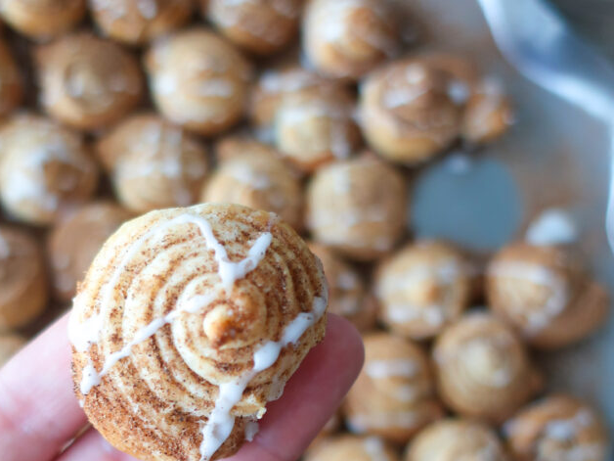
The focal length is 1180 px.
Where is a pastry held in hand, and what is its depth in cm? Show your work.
Location: (193, 330)
Endpoints: (109, 440), (277, 219)
Size in pixels = sqrt((277 - 109)**2 + (440 - 219)**2) = 278 px
Physical size ~ 4.8 cm
Distance = focal length * physical size / size in pixels = 1180 * 4.8 / 278 = 20.4 cm
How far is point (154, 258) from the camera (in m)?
0.204
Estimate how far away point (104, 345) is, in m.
0.207
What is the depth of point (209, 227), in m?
0.203
